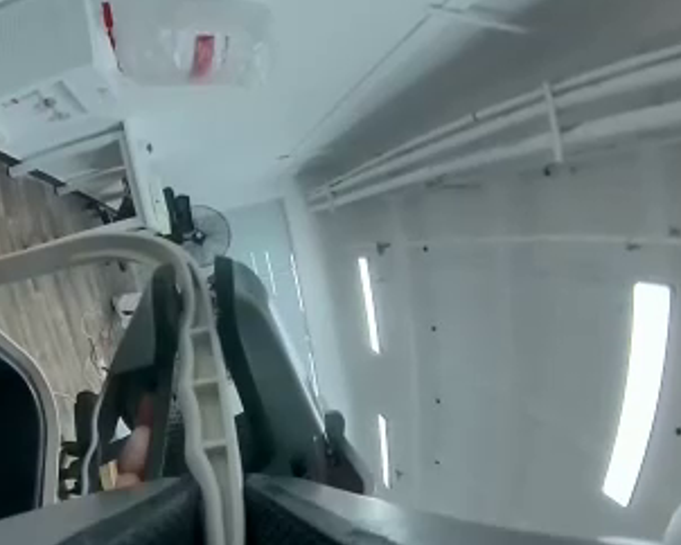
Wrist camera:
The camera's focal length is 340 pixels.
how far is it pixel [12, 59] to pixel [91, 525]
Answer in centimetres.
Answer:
84.0 centimetres
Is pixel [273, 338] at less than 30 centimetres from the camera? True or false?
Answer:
true
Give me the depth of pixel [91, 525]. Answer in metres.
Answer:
0.050 metres
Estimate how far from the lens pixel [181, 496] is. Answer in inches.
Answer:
3.0 inches
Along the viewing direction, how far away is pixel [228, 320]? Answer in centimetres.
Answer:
11.2 centimetres
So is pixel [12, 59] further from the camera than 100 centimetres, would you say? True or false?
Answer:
false
